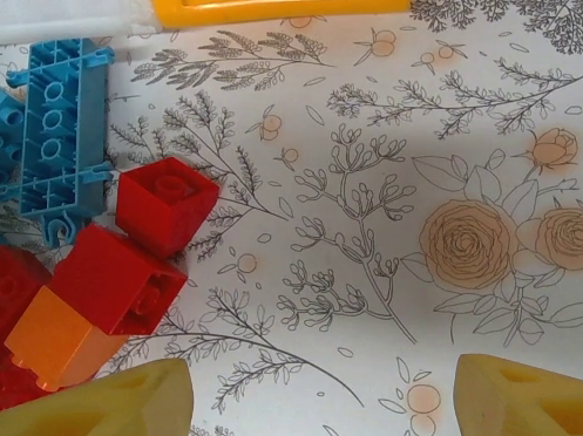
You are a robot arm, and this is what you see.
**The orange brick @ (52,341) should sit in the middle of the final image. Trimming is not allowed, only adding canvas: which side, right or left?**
left

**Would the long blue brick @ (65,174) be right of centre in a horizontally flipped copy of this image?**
yes

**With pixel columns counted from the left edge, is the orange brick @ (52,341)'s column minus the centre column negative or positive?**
negative

